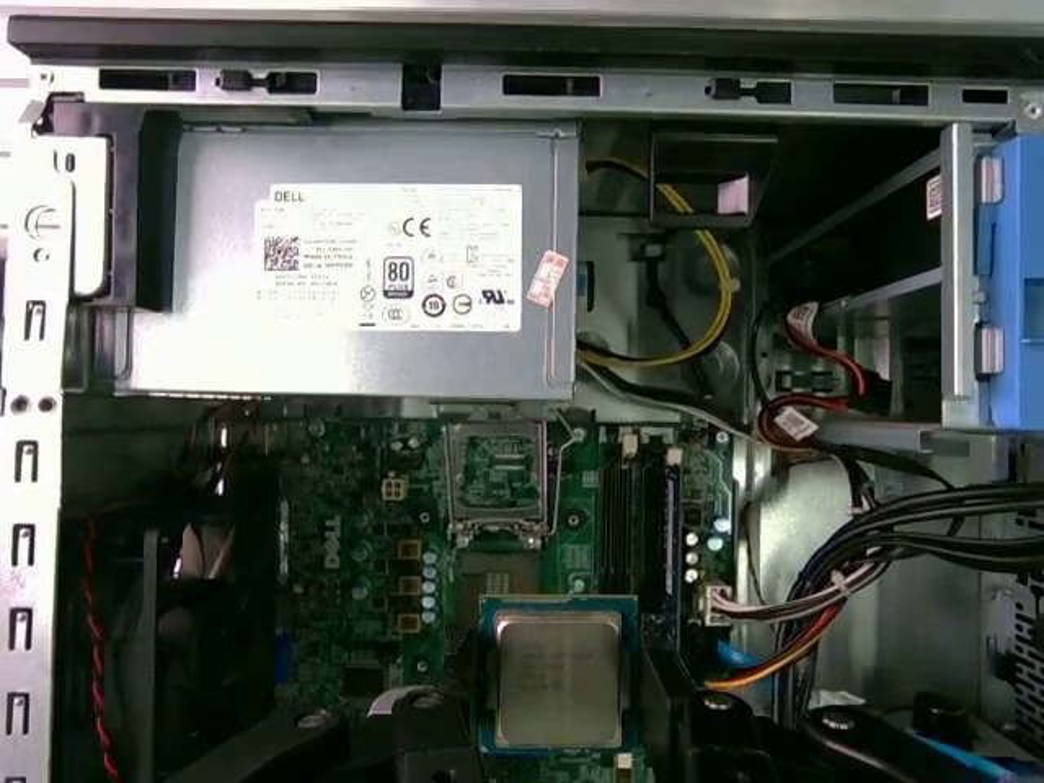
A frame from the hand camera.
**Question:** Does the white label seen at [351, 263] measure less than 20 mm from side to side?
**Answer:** No

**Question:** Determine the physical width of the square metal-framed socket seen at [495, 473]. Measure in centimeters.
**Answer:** 5.0 cm

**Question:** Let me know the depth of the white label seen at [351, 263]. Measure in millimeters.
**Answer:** 186 mm

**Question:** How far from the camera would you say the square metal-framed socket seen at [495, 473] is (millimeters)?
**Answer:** 324 mm

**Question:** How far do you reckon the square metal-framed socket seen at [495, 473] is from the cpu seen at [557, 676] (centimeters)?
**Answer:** 17.7 cm

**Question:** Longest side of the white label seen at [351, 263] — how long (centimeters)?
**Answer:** 7.6 cm

